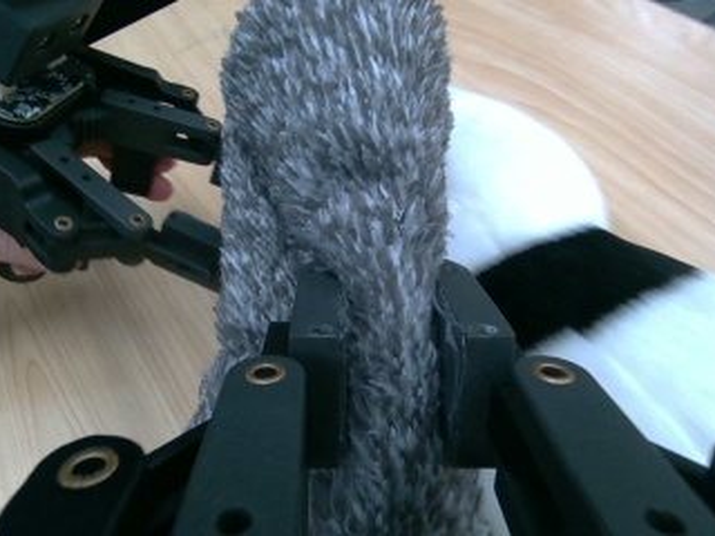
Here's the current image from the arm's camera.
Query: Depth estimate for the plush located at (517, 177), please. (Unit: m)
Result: 0.151 m
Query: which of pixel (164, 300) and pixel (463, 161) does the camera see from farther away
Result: pixel (164, 300)
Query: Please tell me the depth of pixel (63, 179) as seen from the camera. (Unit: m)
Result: 0.155 m
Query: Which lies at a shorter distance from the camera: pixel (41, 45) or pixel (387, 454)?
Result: pixel (387, 454)
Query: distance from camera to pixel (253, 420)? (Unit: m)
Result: 0.061 m
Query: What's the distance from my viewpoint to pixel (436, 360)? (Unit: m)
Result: 0.086 m
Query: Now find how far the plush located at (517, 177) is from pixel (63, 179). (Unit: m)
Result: 0.145 m
